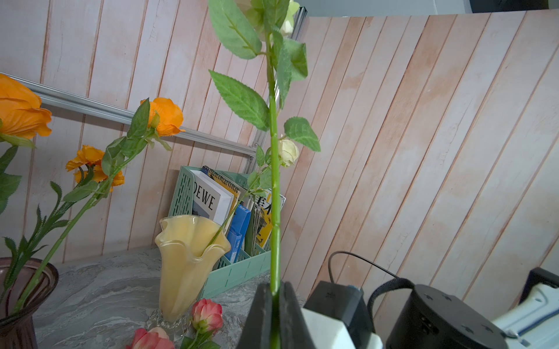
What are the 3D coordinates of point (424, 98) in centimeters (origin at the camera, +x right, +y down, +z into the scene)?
(43.1, -21.6, 56.1)

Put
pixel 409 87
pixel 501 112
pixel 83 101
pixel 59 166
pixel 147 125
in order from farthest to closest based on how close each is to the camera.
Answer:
pixel 409 87 → pixel 501 112 → pixel 59 166 → pixel 83 101 → pixel 147 125

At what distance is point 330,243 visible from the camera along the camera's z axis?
2.257ft

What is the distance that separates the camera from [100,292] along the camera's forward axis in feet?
1.481

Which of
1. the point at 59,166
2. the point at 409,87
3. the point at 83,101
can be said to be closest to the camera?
the point at 83,101

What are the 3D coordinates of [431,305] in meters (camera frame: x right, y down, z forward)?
(0.127, 0.096, 0.157)

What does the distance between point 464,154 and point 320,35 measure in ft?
1.982

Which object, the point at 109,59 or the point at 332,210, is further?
the point at 332,210

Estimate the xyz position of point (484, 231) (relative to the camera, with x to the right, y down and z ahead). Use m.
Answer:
(0.523, 0.124, 0.484)

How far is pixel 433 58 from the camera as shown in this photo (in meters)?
0.553

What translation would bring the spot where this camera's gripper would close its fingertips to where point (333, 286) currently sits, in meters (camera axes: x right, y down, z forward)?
(0.039, 0.017, 0.034)

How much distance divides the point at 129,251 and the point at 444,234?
2.951 ft

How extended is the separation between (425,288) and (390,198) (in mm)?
473

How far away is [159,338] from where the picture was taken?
35.8 centimetres

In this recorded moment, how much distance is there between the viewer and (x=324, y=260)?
697mm

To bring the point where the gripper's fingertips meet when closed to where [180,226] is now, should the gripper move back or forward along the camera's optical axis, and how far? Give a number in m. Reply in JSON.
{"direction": "forward", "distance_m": 0.326}

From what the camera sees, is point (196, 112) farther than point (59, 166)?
Yes

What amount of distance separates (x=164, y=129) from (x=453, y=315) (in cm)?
40.3

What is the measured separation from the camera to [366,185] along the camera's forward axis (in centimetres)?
63.6

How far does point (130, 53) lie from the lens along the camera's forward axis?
0.468 meters

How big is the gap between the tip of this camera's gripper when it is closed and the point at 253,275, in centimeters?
63.6

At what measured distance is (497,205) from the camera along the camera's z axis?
0.475 m

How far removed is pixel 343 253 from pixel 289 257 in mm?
212

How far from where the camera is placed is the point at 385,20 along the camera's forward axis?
0.625 meters

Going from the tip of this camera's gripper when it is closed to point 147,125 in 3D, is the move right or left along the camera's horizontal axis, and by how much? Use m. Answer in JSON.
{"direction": "left", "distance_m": 0.198}

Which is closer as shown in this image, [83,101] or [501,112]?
[83,101]

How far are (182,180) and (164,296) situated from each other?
312 millimetres
